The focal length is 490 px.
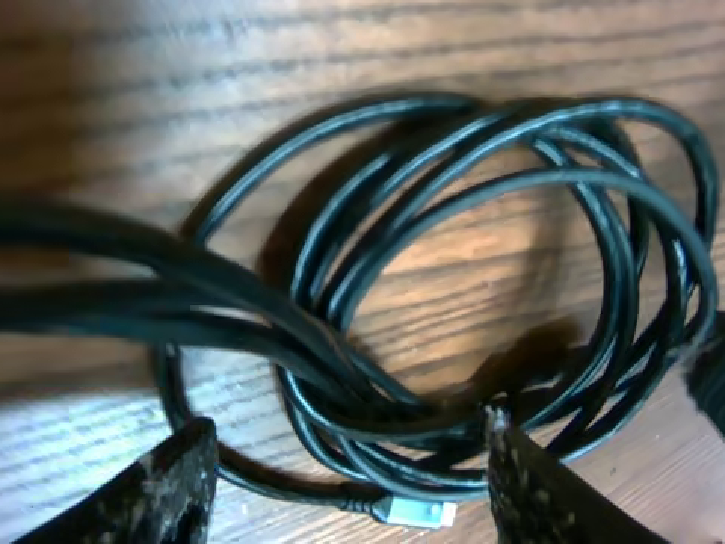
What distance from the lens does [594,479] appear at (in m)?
0.238

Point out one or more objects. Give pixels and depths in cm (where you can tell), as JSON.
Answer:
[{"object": "silver-tipped plug", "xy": [416, 516], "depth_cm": 14.5}, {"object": "coil", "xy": [511, 198]}]

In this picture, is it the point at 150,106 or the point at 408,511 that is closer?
the point at 150,106

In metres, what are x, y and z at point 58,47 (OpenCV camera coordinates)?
(-0.044, -0.032, 0.070)

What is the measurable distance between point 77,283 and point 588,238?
140mm

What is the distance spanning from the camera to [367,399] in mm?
115

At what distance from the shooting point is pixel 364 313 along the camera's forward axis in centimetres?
12.0

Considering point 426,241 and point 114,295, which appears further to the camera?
point 426,241

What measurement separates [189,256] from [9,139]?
3.1 centimetres

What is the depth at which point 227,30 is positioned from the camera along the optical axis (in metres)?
0.080

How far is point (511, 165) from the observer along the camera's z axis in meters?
0.124

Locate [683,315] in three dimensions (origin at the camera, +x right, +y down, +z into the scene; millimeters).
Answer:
(94, 13, 143)

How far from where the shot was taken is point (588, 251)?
0.158m

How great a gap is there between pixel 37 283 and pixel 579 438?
0.487 ft

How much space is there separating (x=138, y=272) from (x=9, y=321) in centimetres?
2.0

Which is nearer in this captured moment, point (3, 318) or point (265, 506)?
point (3, 318)

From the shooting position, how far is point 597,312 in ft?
0.577

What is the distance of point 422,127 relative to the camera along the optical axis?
107 mm
